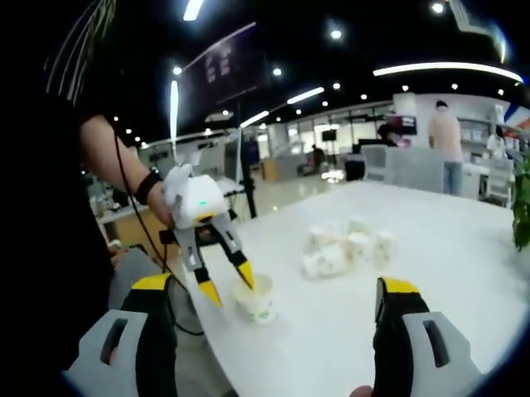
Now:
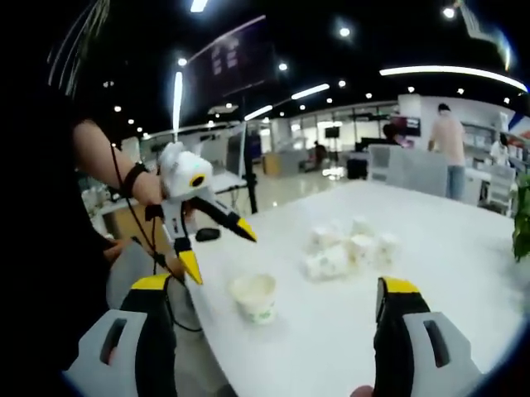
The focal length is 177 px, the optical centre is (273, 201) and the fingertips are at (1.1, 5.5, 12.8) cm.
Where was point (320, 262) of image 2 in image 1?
[317, 261]
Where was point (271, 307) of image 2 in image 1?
[269, 306]
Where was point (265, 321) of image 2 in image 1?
[264, 321]
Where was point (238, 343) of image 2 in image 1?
[239, 343]
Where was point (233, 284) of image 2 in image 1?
[232, 285]
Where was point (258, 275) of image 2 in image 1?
[256, 276]
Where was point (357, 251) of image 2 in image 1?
[354, 249]
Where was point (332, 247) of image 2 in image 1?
[329, 246]
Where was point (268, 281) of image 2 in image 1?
[265, 281]
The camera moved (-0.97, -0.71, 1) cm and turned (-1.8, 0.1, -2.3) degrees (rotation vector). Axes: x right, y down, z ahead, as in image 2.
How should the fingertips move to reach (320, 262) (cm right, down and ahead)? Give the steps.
Match in image 1: (317, 261)
Lens distortion: small
Corrected for the turn = (317, 261) rotated by (1.8, -0.1, 2.3) degrees = (314, 257)
Shift in x = 314 - 320 = -6 px, too small to triangulate
Depth: about 33.9 cm
Right of the camera: about 9.7 cm
Down from the camera: about 12.6 cm
Offset = (right, down, depth) - fingertips = (9.7, 12.6, 33.9) - (1.1, 5.5, 12.8) = (8.6, 7.1, 21.1) cm
Is that point where the fingertips would close? no
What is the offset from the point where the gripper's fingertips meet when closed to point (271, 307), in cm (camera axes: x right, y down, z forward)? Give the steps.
Match in image 1: (269, 306)
Lens distortion: too large to triangulate
Depth: about 25.2 cm
Right of the camera: about -0.4 cm
Down from the camera: about 17.3 cm
Offset = (right, down, depth) - fingertips = (-0.4, 17.3, 25.2) - (1.1, 5.5, 12.8) = (-1.5, 11.8, 12.4) cm
Is that point where the fingertips would close? no
